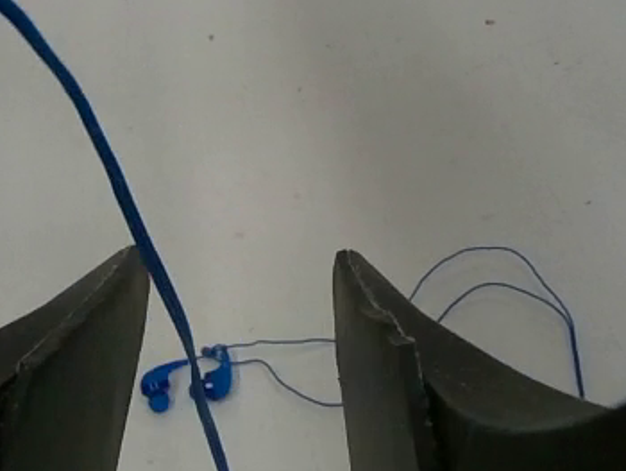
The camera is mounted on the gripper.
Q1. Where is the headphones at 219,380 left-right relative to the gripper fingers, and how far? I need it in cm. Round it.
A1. 2 to the left

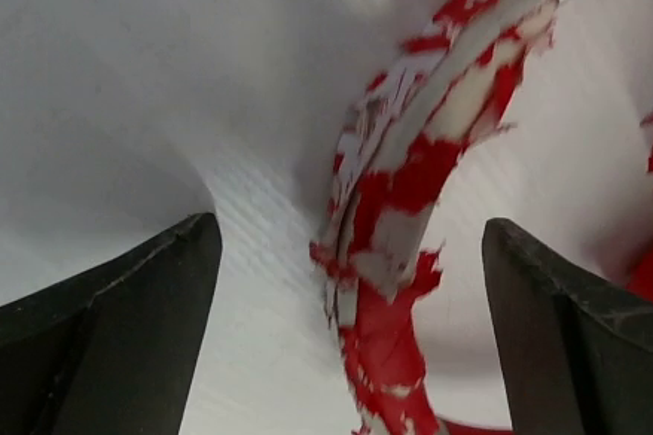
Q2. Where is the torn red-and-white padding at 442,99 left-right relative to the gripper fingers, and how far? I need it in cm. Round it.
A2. 2 to the right

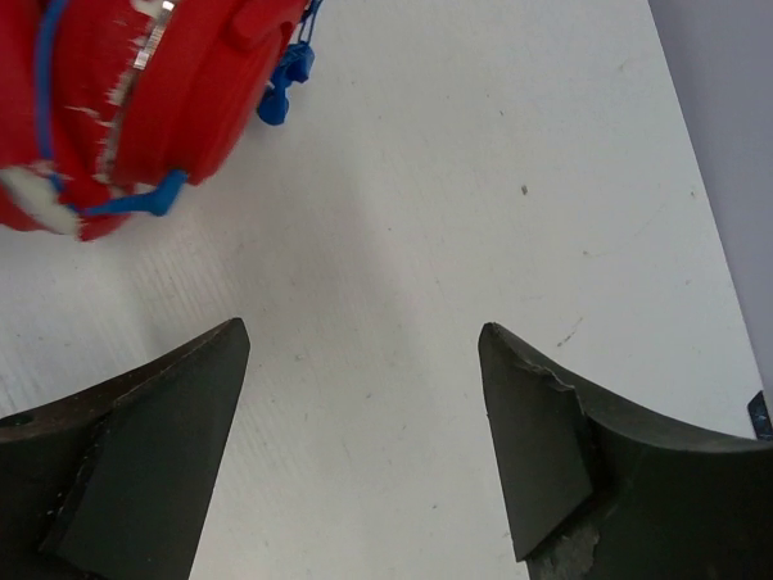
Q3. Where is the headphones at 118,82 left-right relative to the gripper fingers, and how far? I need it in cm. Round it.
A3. 6 to the left

